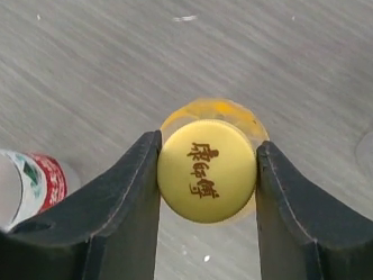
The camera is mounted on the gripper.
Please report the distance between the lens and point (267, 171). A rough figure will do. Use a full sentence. From the lens, point (267, 171) is about 11 centimetres away.
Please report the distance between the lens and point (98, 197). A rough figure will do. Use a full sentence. From the lens, point (98, 197) is about 9 centimetres away.
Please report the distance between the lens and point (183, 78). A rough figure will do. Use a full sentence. From the lens, point (183, 78) is about 45 centimetres away.
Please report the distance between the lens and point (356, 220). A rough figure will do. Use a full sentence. From the lens, point (356, 220) is about 8 centimetres away.
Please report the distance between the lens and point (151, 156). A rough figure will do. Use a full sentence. From the lens, point (151, 156) is about 12 centimetres away.
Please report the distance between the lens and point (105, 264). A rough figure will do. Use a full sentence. From the lens, point (105, 264) is about 7 centimetres away.
